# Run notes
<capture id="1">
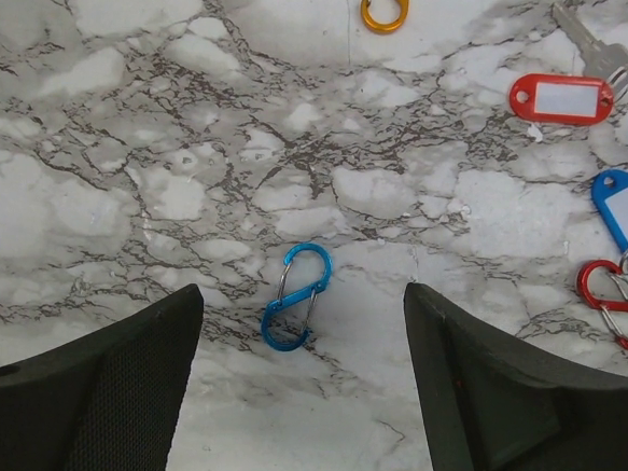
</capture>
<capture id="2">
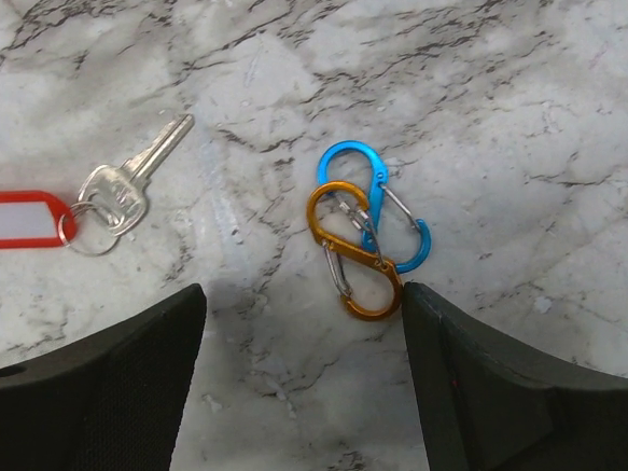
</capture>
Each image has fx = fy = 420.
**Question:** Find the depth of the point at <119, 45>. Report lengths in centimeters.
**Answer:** Around 15.7 centimeters

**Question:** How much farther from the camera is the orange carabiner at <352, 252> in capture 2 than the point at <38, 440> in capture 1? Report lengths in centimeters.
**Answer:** 8.7 centimeters

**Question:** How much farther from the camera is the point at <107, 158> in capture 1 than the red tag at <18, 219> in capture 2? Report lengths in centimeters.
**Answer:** 4.6 centimeters

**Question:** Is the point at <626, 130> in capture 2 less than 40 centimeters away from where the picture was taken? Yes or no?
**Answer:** Yes

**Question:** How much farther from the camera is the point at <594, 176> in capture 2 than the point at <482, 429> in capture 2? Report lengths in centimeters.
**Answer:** Around 7.1 centimeters

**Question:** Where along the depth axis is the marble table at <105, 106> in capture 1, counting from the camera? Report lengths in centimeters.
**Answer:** Around 20.1 centimeters

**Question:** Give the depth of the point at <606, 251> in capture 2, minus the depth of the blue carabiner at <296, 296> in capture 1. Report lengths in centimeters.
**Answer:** -5.0 centimeters

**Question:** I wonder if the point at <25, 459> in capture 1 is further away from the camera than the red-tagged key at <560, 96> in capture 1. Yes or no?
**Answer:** No

